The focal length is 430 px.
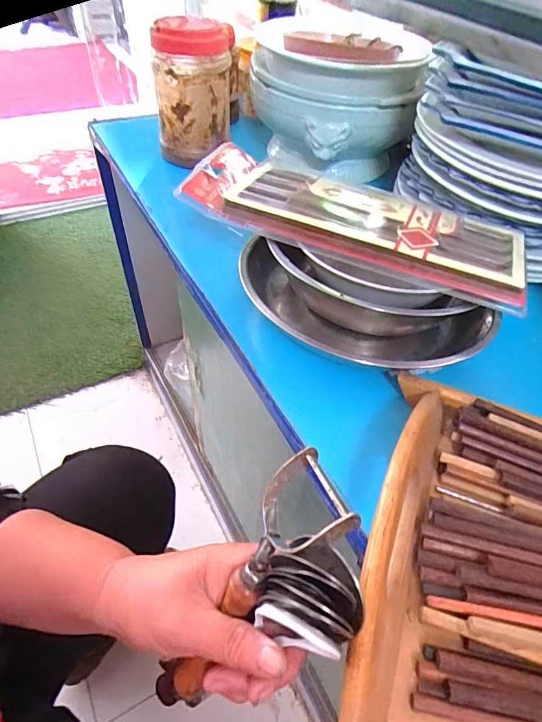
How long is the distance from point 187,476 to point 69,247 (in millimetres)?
1032

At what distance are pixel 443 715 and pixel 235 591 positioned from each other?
0.116 meters

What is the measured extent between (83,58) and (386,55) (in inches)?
78.78

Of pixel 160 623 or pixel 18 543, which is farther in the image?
pixel 18 543

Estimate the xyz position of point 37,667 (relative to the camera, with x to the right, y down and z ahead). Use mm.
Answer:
(-173, 228, 319)

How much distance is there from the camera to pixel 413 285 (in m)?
0.335

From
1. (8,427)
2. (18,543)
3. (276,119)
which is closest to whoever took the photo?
(18,543)

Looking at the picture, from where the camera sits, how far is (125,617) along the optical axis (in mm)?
235

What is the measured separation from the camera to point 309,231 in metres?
0.361

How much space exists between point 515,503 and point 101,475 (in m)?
0.365

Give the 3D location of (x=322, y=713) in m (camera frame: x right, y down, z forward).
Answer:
(0.076, 0.521, 0.633)

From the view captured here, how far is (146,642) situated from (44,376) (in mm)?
1050

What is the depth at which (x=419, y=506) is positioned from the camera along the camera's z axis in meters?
0.272

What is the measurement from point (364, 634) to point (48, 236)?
174.0 cm

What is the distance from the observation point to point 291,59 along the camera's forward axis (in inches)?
18.89

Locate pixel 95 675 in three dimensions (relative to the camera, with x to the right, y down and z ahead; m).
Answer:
(-0.294, 0.526, 0.718)

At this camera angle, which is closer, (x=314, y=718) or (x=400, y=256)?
(x=400, y=256)

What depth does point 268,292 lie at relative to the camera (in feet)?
1.372

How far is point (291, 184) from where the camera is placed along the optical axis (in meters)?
0.401

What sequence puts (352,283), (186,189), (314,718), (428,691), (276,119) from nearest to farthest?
(428,691) < (352,283) < (186,189) < (276,119) < (314,718)

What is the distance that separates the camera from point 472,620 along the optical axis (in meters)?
0.221

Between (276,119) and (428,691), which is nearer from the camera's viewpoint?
(428,691)

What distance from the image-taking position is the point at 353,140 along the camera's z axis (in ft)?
1.713
